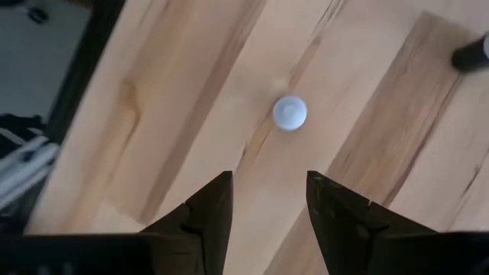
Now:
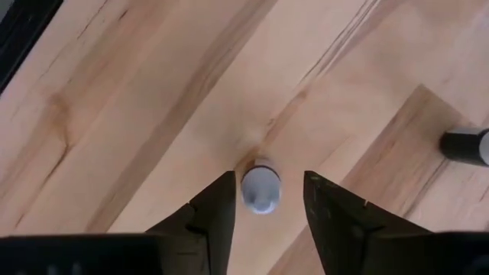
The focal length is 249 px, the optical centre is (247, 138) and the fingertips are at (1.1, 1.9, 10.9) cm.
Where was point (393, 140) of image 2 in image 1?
[405, 67]
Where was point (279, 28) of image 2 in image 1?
out of view
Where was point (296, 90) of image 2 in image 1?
[310, 39]
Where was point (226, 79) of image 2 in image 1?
[252, 40]
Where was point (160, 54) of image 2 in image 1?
[197, 29]
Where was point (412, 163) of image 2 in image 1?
[427, 83]
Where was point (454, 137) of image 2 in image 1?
[465, 51]
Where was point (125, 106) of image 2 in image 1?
[176, 76]
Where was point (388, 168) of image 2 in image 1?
[404, 92]
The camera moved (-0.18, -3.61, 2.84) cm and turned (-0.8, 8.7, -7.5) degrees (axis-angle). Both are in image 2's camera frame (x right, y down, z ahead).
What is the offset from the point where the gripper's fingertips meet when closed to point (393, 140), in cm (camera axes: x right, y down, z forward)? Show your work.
Match in image 1: (405, 67)
Lens distortion: small
With the camera's turn undone = (405, 67) rotated by (0.8, -8.7, 7.5) degrees = (364, 86)
Shift in y = 86 - 140 = -54 px
Pixels from centre = 86 - 138 = -52 px
Depth = (focal length × move down - pixels from centre × move ahead) / shift = (249 × (-3.61) - (-52) × 2.84) / (-54) = (-898.89 - (-147.68)) / (-54) = -751.21 / (-54) = 13.9 cm
Right of the camera ≈ 8.3 cm
Down from the camera ≈ 0.1 cm
From the fingertips = (right, down, depth) - fingertips = (8.3, 0.1, 13.9) - (1.1, 1.9, 10.9) = (7.2, -1.8, 3.0) cm
Is that point where the fingertips would close? no
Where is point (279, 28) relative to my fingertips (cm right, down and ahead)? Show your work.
Match in image 1: out of view, so can't triangulate
Depth ≈ 13.4 cm
Right of the camera = (x - centre x) × depth / focal length = (279 - 247) × 13.4 / 249 = 1.7 cm
Down from the camera = (y - centre y) × depth / focal length = (28 - 138) × 13.4 / 249 = -5.9 cm
From the fingertips = (right, down, depth) - fingertips = (1.7, -5.9, 13.4) - (1.1, 1.9, 10.9) = (0.6, -7.8, 2.5) cm
Is that point where the fingertips would close? no
